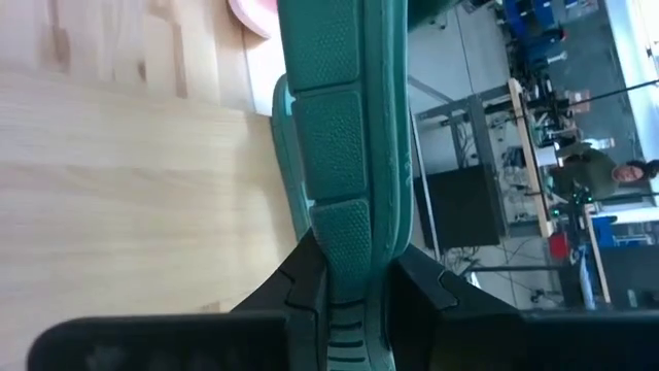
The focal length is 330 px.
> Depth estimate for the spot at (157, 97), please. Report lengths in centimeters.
29.7 centimeters
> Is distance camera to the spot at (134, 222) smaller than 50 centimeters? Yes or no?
yes
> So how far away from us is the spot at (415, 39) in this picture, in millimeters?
3353 millimeters
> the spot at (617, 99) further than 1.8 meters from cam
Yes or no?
yes
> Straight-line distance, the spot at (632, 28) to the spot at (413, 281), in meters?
5.497 meters
